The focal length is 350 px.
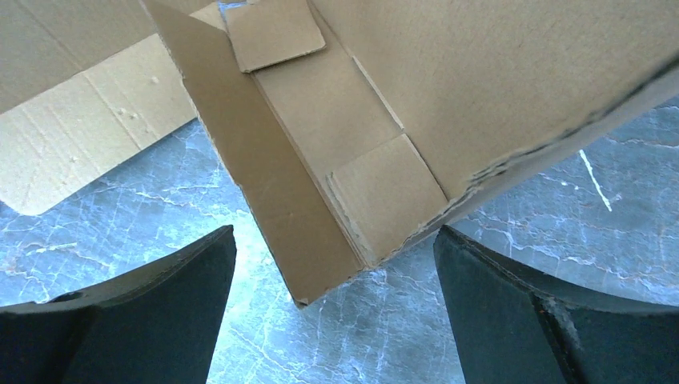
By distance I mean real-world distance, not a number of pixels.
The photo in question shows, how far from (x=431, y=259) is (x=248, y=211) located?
11.1 centimetres

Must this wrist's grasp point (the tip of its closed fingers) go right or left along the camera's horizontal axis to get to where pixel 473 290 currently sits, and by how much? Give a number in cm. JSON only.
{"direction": "right", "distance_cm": 4.3}

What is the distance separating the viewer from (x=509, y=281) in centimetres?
8.6

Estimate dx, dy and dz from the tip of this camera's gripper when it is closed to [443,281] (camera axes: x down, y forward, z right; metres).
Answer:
(0.018, -0.013, 0.043)

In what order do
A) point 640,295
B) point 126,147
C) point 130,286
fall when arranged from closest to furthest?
point 130,286
point 640,295
point 126,147

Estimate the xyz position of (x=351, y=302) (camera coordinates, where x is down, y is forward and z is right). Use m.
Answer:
(0.061, 0.194, 0.008)

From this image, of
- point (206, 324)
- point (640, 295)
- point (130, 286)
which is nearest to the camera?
point (130, 286)

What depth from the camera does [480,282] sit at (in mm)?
101

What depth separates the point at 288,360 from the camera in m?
0.190

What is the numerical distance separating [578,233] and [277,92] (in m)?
0.193

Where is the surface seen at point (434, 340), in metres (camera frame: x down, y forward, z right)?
(0.080, 0.186, 0.052)

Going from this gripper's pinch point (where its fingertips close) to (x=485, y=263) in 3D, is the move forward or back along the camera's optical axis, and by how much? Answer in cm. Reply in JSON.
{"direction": "back", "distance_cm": 5.0}

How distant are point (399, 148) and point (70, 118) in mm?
210

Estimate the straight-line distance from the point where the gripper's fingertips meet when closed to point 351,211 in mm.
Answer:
46

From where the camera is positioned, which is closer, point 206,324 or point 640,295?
point 206,324

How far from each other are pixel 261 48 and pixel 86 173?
131mm

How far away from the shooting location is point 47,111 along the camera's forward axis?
21.9 cm

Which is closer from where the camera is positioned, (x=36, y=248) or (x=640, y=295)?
(x=640, y=295)

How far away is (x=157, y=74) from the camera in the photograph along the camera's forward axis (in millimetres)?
230

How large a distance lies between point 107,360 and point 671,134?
0.277 meters

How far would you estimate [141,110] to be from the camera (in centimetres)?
21.9

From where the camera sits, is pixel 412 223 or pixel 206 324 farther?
pixel 412 223

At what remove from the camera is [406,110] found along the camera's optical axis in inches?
7.76

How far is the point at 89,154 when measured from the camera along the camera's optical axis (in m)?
0.208

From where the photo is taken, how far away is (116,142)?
0.211 m

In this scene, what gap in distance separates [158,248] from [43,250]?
7.7 centimetres

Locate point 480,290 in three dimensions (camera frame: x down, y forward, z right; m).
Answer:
(0.028, 0.101, 0.042)
